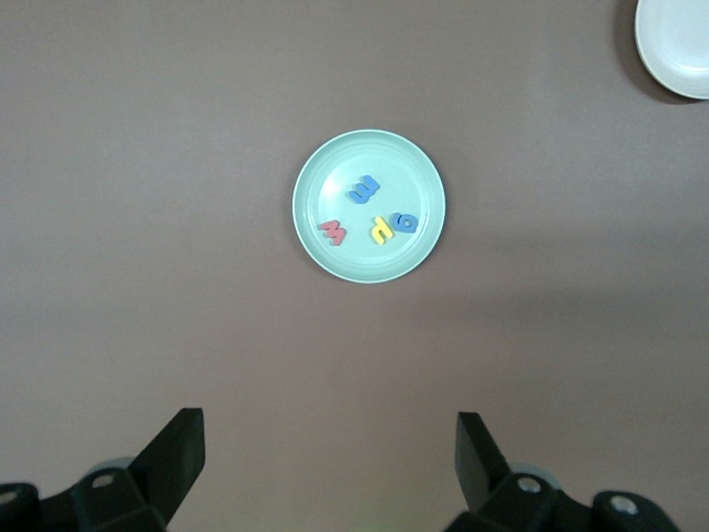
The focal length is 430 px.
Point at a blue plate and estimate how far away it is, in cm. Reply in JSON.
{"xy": [368, 194], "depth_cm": 57.4}
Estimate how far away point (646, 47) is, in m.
0.527
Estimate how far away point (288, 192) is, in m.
0.585
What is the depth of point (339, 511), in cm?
66.9
